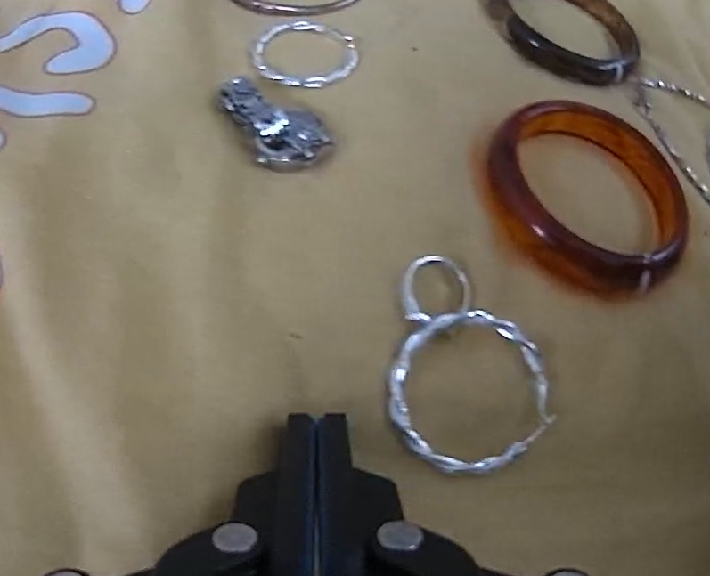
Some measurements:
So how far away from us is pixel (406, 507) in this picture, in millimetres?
111 millimetres
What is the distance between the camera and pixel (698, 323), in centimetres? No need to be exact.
15 centimetres
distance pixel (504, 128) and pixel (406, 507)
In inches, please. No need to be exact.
5 inches
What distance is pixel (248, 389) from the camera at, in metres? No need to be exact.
0.12 metres
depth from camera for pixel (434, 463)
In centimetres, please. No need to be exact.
12 centimetres
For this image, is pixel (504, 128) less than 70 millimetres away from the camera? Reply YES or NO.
NO
